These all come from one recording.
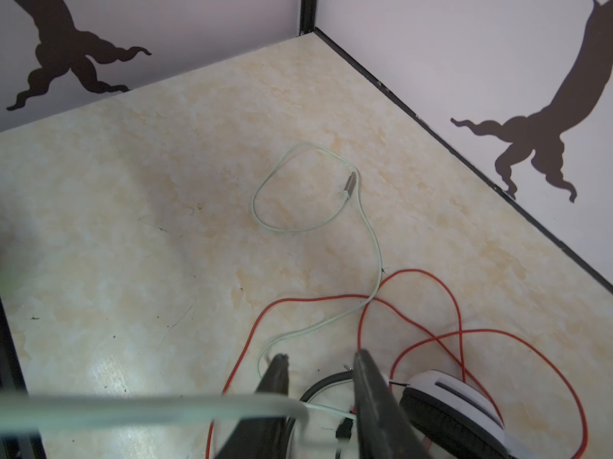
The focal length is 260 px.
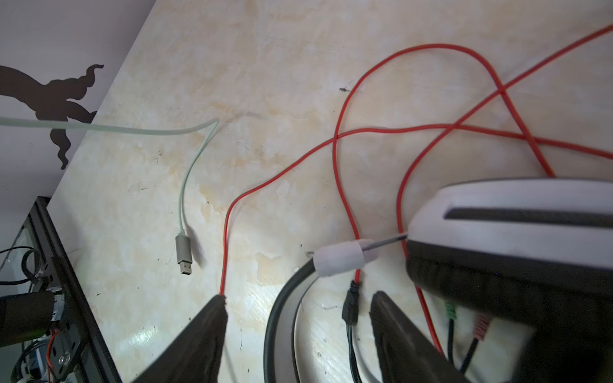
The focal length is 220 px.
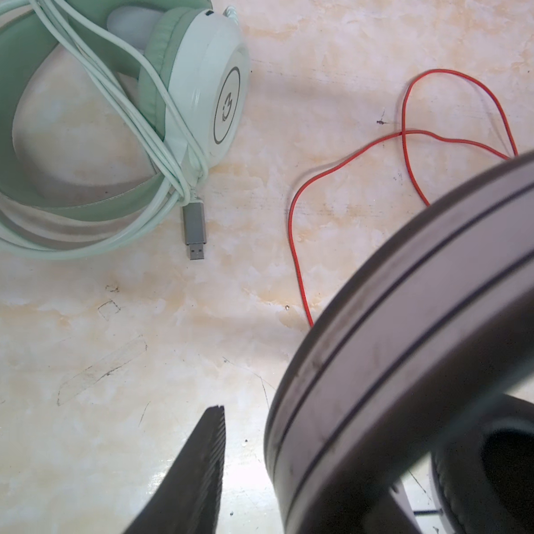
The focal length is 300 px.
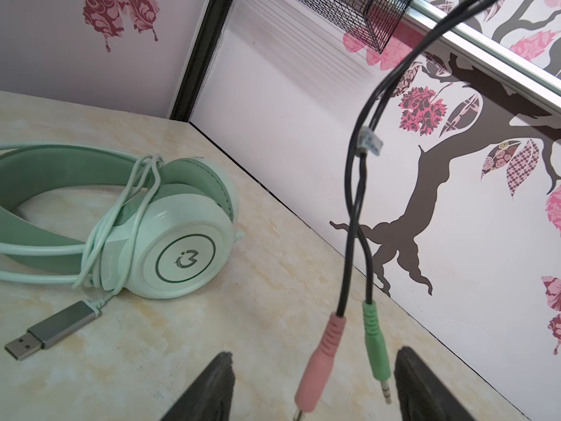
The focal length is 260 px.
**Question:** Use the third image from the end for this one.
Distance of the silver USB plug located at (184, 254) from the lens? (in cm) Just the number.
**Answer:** 25.9

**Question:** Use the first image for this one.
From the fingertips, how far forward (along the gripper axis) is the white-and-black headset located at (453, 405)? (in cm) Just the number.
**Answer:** 7.9

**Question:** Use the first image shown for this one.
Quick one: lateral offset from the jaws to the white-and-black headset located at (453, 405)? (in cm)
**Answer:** 12.7 to the right

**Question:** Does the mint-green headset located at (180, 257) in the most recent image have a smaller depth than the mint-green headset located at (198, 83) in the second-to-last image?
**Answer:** no

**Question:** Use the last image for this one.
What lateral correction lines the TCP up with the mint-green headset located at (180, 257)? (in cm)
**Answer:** 11.4 to the left

